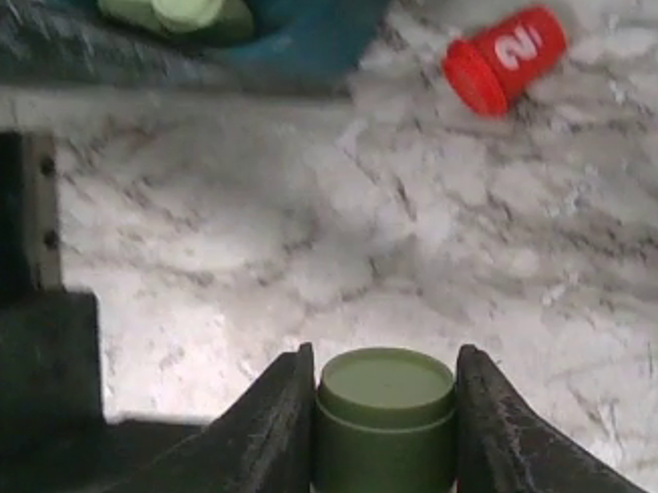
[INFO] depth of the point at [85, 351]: 23 cm
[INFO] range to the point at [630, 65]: 31 cm
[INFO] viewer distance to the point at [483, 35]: 31 cm
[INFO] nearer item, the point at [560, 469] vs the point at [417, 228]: the point at [560, 469]
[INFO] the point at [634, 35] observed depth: 31 cm
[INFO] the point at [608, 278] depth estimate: 30 cm
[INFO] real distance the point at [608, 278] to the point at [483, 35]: 11 cm
